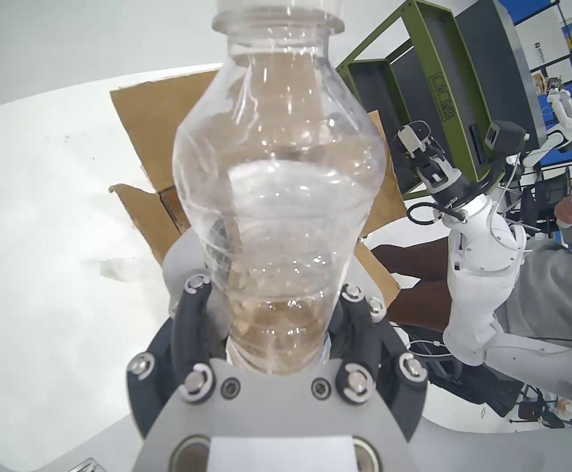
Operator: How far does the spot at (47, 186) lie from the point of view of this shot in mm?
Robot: 337 millimetres
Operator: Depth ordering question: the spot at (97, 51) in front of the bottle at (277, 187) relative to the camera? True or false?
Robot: false
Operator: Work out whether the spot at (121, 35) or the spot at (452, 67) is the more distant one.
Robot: the spot at (121, 35)
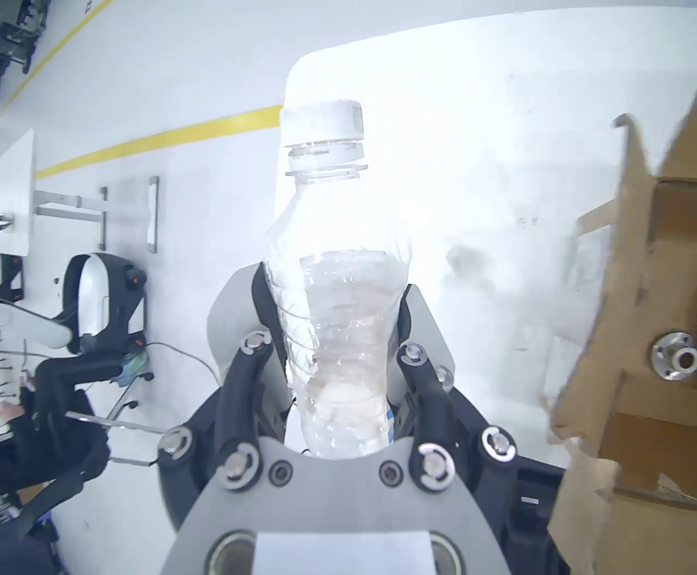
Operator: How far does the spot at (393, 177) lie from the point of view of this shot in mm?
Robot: 394 millimetres
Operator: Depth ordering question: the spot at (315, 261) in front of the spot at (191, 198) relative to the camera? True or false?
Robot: true
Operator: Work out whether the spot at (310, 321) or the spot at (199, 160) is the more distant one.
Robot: the spot at (199, 160)
